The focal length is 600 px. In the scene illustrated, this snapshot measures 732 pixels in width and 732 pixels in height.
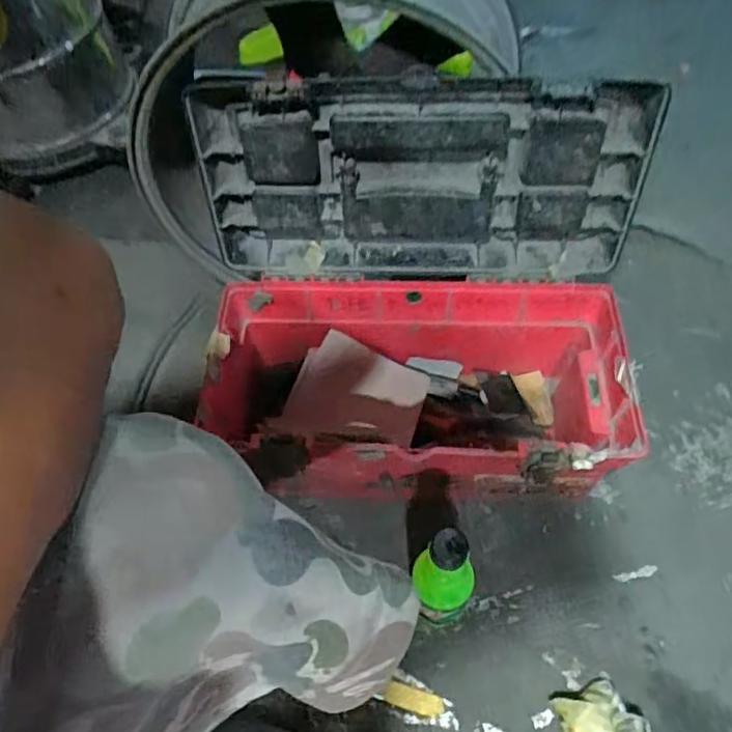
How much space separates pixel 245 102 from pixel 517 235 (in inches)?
11.94

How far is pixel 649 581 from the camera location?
0.636 metres

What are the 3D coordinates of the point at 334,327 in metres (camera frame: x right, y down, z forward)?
(-0.038, -0.046, 0.719)

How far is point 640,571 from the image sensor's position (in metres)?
0.642

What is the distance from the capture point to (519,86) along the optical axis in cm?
51.8

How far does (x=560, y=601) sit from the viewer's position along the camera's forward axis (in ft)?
2.082

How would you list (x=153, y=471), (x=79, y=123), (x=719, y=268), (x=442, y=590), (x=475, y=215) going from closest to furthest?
(x=153, y=471), (x=442, y=590), (x=475, y=215), (x=719, y=268), (x=79, y=123)

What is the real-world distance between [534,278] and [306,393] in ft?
0.959

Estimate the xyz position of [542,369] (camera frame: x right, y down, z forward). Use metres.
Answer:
(0.219, 0.005, 0.748)

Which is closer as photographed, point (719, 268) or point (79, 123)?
point (719, 268)

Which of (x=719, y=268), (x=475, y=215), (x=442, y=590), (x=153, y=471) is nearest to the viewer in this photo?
(x=153, y=471)

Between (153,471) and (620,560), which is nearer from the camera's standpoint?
(153,471)

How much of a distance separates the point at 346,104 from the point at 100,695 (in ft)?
1.625

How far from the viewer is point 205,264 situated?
79.9 centimetres

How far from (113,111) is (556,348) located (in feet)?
2.864

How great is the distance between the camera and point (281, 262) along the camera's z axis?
26.45 inches

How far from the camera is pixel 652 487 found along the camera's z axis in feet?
2.266

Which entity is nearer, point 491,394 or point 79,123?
point 491,394

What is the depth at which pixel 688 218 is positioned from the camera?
879 millimetres

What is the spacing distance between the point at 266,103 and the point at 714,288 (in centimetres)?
64.4

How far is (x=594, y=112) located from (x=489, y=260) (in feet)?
0.612

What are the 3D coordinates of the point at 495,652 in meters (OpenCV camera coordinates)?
(0.131, 0.291, 0.611)

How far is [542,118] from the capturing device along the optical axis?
52.9 cm
